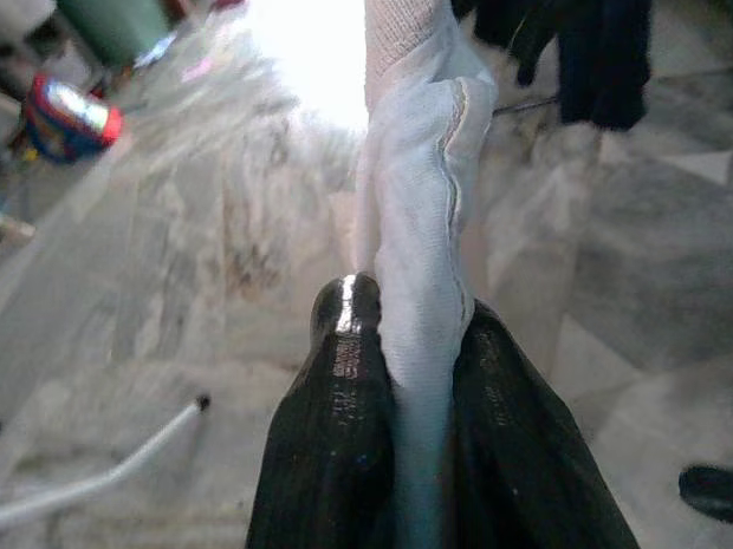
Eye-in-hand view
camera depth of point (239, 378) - 0.973 meters
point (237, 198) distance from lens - 1.333 meters
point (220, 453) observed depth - 0.891 meters
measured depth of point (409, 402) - 0.063 meters
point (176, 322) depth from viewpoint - 1.113 meters
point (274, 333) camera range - 1.018 meters
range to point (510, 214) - 1.061 meters
